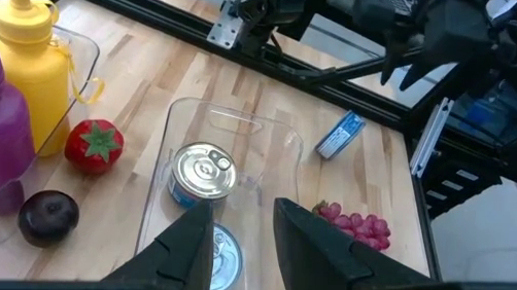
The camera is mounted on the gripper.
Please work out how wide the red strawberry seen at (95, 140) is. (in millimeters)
64 mm
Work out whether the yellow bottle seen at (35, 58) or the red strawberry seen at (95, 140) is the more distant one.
The red strawberry
